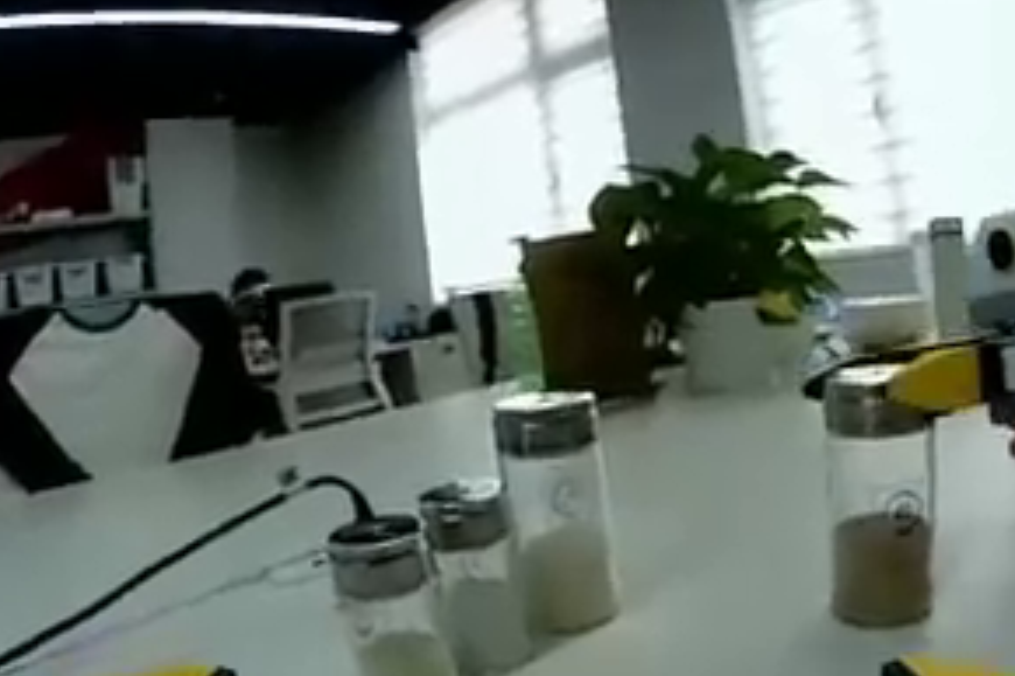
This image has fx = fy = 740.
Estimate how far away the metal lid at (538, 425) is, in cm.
37.4
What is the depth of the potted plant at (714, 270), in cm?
108.8
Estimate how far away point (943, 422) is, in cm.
69.5
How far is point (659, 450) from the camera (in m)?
0.761
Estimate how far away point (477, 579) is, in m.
0.334
